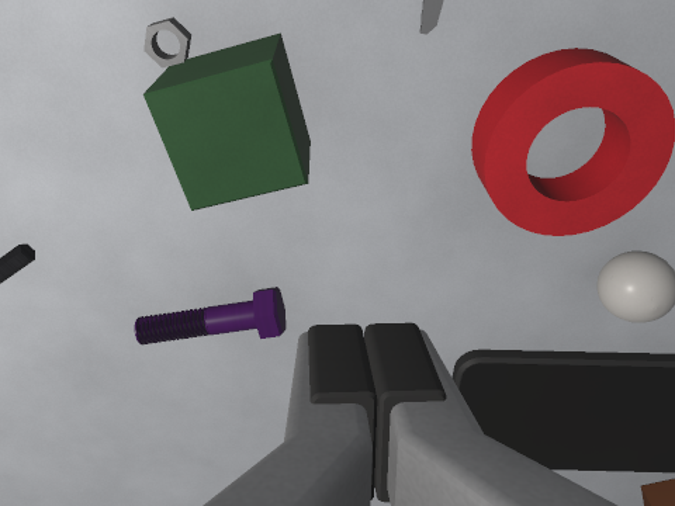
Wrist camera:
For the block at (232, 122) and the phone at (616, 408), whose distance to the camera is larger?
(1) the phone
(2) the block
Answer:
(1) the phone
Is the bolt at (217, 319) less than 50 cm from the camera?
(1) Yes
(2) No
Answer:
(1) Yes
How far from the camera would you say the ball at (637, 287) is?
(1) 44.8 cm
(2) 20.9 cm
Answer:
(2) 20.9 cm
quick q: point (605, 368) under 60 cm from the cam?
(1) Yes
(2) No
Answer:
(1) Yes
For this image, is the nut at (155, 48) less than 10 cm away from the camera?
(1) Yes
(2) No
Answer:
(2) No
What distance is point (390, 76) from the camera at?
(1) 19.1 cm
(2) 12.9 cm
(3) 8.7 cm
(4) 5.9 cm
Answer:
(1) 19.1 cm
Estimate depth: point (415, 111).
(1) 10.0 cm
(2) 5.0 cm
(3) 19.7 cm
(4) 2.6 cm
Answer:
(3) 19.7 cm
